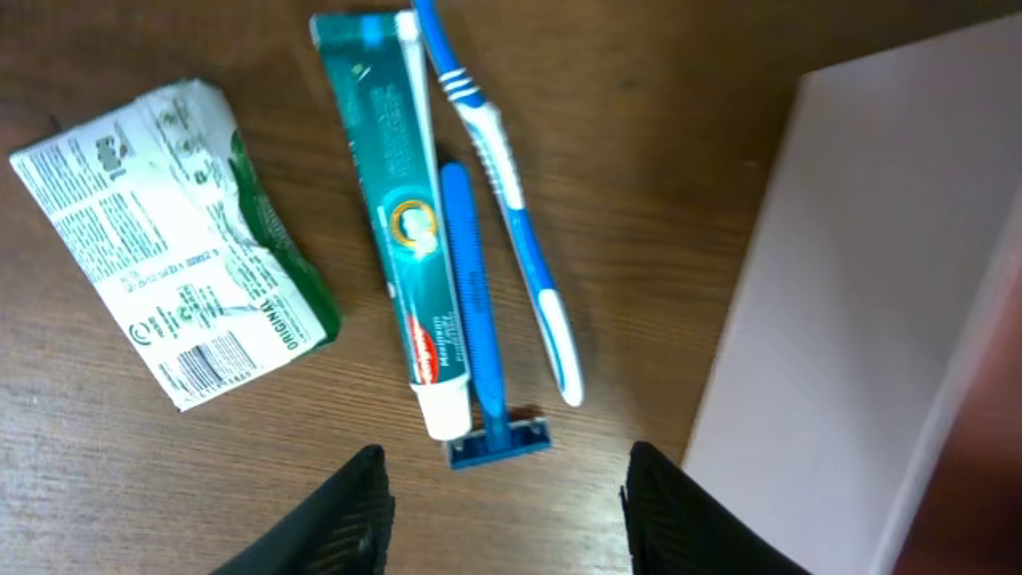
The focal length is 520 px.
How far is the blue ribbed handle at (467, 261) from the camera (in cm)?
18.5
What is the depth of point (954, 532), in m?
0.259
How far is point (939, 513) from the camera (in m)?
0.255
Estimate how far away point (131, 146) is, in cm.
14.0
